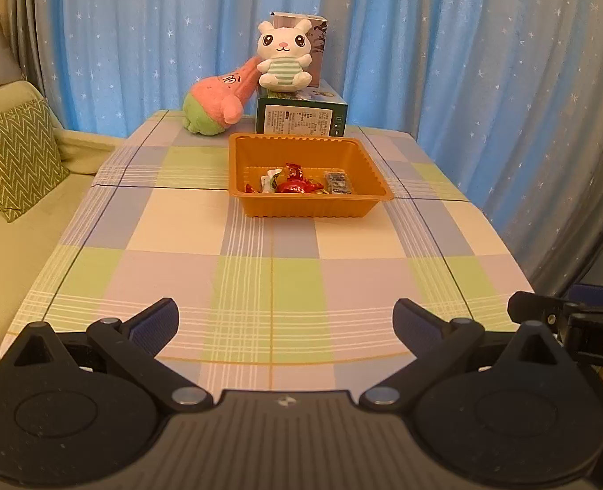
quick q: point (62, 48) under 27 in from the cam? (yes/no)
No.
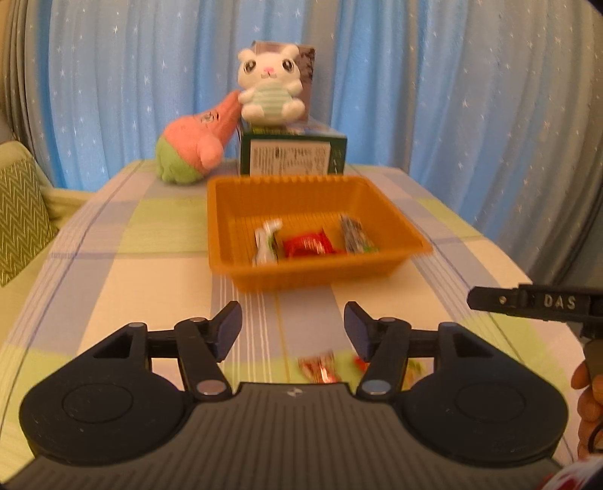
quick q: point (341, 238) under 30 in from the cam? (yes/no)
Yes.
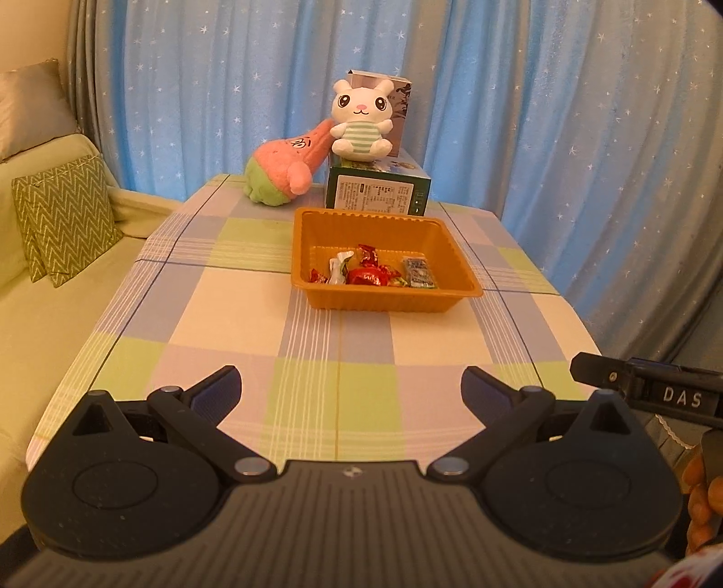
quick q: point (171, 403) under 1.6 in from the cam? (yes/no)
No.
